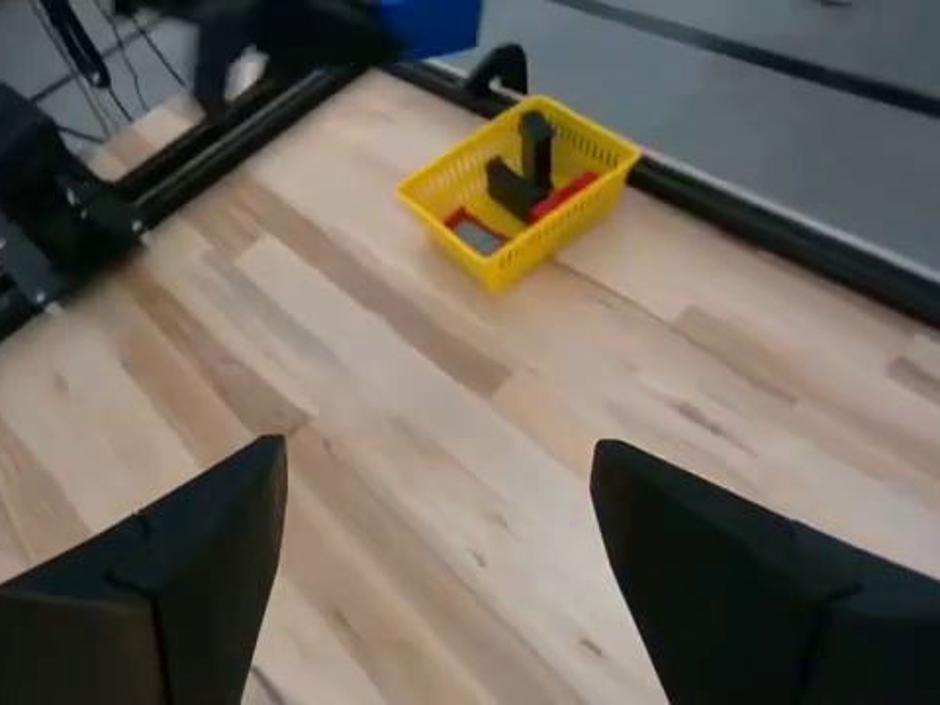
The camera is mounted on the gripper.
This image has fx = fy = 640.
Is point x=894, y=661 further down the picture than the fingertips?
yes
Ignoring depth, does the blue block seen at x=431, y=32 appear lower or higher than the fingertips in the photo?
higher
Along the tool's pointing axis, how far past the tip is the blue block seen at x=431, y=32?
11.4 in
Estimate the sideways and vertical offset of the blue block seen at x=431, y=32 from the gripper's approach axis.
right by 0.7 in, up by 4.0 in
